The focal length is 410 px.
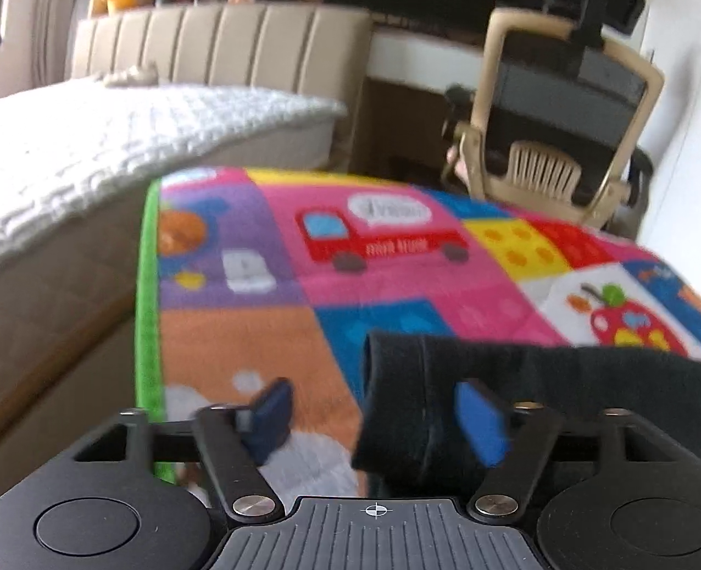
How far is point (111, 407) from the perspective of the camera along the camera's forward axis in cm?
51.0

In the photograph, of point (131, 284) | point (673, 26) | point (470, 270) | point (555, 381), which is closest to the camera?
point (555, 381)

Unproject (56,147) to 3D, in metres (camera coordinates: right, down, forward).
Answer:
(-0.509, -0.234, 0.551)

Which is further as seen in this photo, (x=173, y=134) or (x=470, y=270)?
(x=173, y=134)

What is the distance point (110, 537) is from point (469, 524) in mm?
57

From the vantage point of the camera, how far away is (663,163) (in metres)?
0.794

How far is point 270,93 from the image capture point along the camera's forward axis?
1176 mm

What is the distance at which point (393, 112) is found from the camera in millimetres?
1566

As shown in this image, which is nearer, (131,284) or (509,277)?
(509,277)

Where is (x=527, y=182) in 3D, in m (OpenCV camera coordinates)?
(0.432, -0.254, 0.930)

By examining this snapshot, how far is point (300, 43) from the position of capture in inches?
44.62

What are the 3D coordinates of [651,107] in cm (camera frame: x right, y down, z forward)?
(70.7, -42.7, 72.3)

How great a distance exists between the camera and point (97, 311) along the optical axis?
471 millimetres

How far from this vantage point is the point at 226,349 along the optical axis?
0.223 metres

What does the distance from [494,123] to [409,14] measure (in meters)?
0.731

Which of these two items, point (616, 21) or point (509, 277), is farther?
point (616, 21)

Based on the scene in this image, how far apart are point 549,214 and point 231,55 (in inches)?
43.79

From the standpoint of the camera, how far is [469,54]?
42.10 inches

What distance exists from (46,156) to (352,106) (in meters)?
0.947

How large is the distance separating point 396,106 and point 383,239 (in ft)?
4.540

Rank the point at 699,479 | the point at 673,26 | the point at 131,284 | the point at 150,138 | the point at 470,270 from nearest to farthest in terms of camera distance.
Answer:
the point at 699,479 < the point at 470,270 < the point at 131,284 < the point at 150,138 < the point at 673,26

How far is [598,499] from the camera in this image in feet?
0.178

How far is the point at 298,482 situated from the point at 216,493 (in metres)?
0.112
